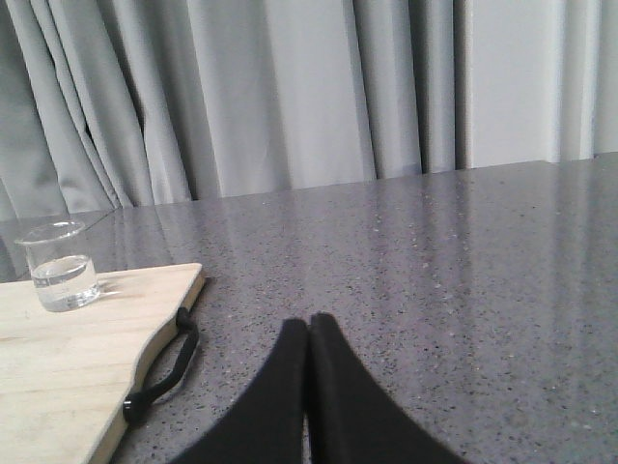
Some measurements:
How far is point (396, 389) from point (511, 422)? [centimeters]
6.1 cm

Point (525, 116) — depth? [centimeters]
72.5 cm

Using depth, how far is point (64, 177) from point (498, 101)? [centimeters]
68.6 cm

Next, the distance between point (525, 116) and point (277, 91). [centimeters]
38.1 cm

